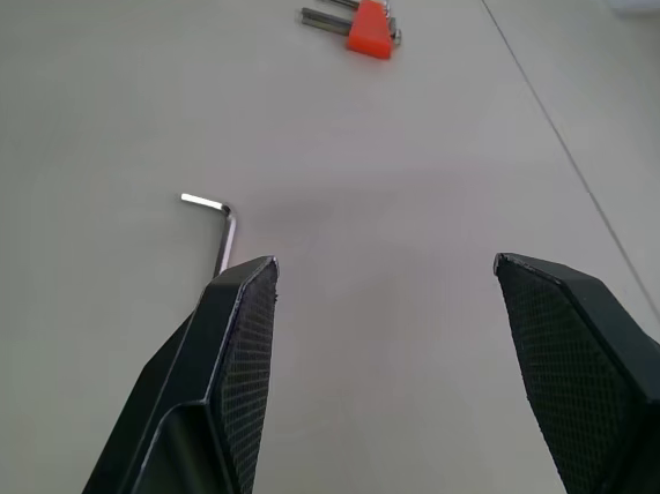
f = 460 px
From the lens, the spot at (517, 283) is about 9.2 centimetres away.
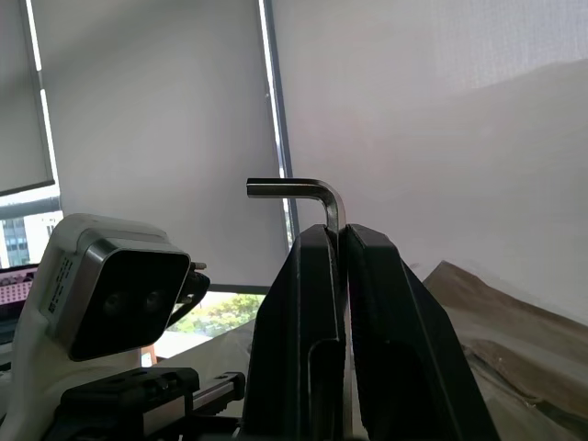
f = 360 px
From the lens, the spot at (192, 148) is about 89.1 centimetres away.
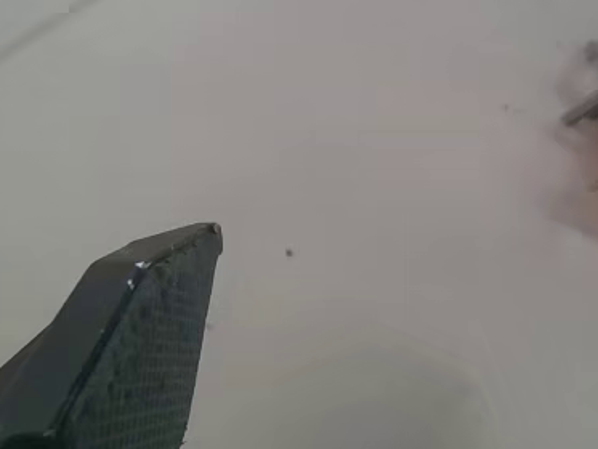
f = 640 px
From the lens, the spot at (513, 215) is about 15.1 centimetres away.
